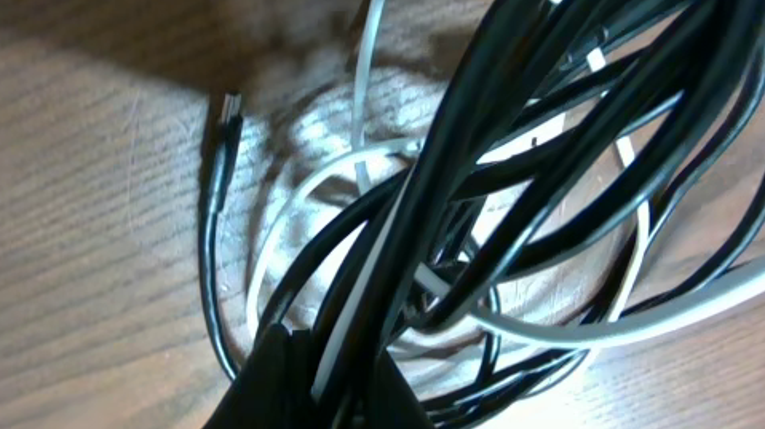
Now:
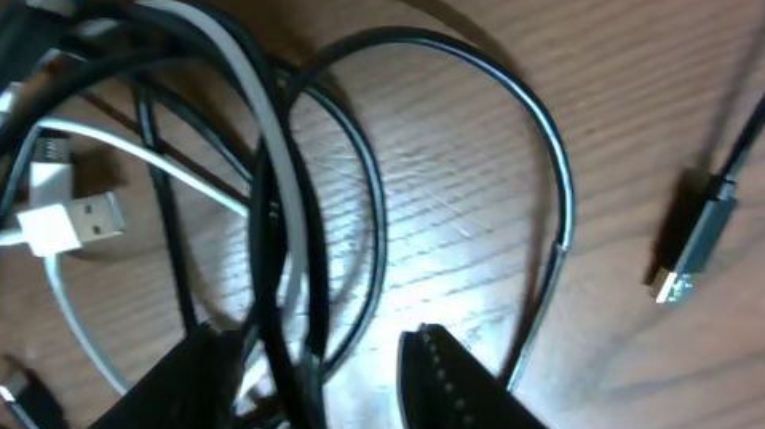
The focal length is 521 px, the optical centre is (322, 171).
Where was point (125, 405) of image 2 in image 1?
on the gripper
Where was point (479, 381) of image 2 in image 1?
on the gripper
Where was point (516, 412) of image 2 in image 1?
on the gripper
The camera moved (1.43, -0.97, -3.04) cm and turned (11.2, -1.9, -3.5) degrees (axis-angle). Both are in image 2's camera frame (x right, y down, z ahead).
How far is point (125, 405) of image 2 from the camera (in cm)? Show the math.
In image 1: it moves with the camera, so can't triangulate
Depth by eye ≈ 6.4 cm
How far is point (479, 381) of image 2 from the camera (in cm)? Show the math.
In image 1: it moves with the camera, so can't triangulate
Depth by eye ≈ 7.0 cm
